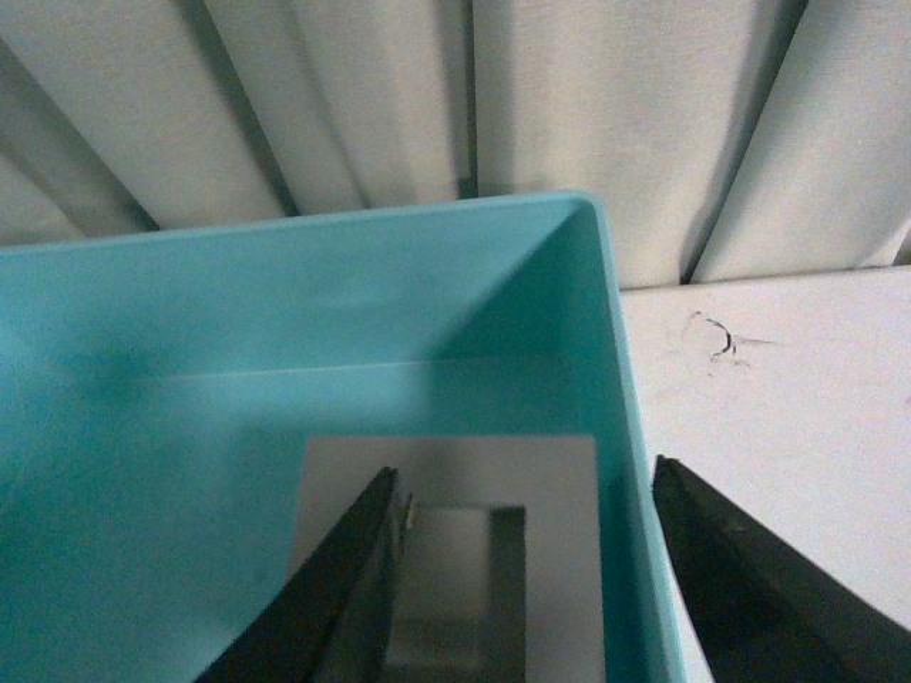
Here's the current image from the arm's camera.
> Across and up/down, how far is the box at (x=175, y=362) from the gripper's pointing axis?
left 0.169 m, down 0.099 m
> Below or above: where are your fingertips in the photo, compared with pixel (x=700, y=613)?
above
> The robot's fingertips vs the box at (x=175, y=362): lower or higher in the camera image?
lower
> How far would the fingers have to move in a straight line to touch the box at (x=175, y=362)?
0.280 m
